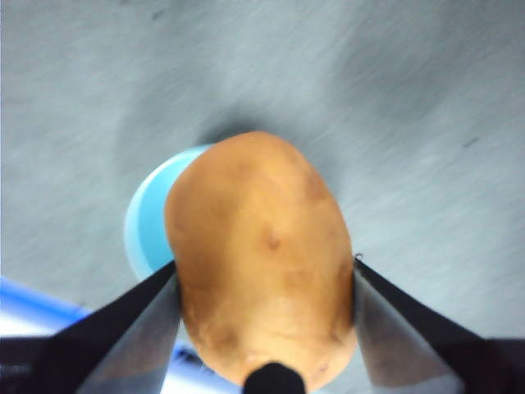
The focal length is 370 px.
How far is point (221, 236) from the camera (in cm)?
10.1
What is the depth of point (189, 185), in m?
0.11
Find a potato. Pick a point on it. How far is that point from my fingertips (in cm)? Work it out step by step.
Where the fingertips would meet: pixel (268, 267), depth ≈ 13.4 cm
Potato: pixel (259, 238), depth ≈ 9.9 cm
Ahead = object depth − fingertip depth = 9.9 − 13.4 = -3.5 cm
Right of the fingertips ≈ -0.2 cm
Down from the fingertips ≈ -1.5 cm
Total distance = √(ahead² + right² + down²) = √((-3.5)² + (-0.2)² + (-1.5)²) = 3.8 cm
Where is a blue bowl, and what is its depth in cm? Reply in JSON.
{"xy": [148, 252], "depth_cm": 25.4}
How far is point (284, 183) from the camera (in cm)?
10.7
